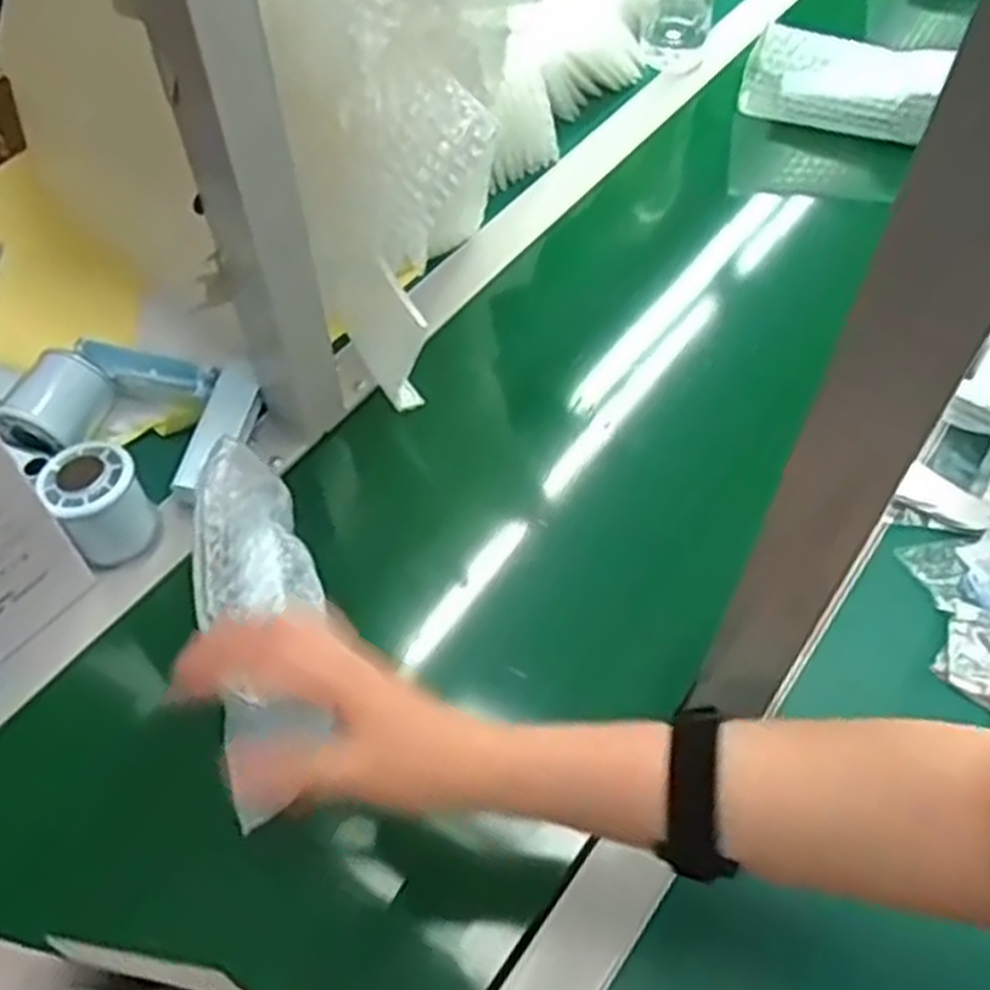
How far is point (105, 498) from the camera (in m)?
0.576
